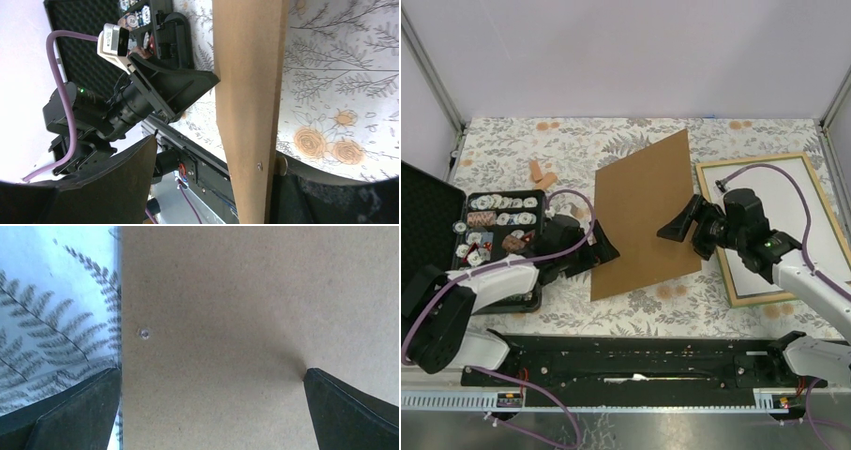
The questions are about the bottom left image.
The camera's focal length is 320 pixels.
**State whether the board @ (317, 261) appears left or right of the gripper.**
To grasp the board @ (317, 261), the jaws have to slide right.

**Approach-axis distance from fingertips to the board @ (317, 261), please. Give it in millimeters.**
In the gripper's forward direction, the gap from the tips to the board @ (317, 261) measures 46 millimeters.

